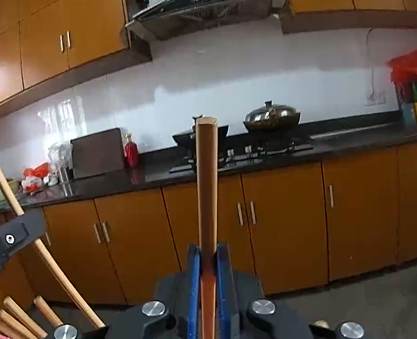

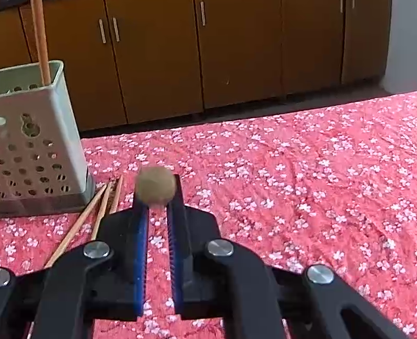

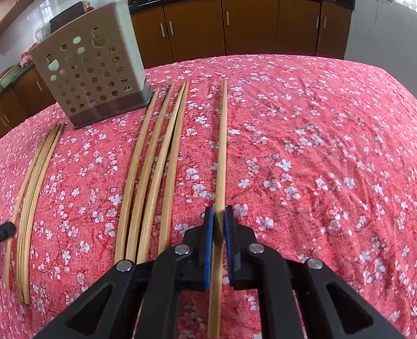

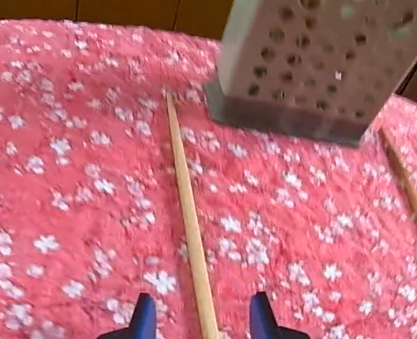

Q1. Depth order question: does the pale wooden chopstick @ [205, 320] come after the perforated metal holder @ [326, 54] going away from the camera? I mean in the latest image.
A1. No

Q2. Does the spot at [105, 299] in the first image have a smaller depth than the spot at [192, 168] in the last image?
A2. No

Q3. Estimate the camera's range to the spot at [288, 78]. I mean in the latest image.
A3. 0.23 m

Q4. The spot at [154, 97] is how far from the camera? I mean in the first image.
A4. 1.85 m

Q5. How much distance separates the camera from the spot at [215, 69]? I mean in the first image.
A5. 1.77 m

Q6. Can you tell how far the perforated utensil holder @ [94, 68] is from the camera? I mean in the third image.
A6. 0.16 m

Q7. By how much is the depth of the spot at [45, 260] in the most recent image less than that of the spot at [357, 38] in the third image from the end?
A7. 1.39 m

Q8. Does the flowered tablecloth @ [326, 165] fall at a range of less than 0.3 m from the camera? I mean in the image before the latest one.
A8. Yes

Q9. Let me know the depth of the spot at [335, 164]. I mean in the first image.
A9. 1.23 m

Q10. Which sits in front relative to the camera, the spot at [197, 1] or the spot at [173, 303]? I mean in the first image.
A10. The spot at [173, 303]

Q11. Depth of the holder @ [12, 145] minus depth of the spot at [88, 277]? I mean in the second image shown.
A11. 0.18 m

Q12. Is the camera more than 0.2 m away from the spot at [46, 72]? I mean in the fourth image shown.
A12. Yes

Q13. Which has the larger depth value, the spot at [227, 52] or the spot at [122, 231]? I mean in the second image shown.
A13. The spot at [227, 52]

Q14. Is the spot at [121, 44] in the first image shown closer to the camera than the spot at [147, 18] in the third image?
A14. No

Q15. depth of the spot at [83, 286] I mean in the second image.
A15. 0.07 m

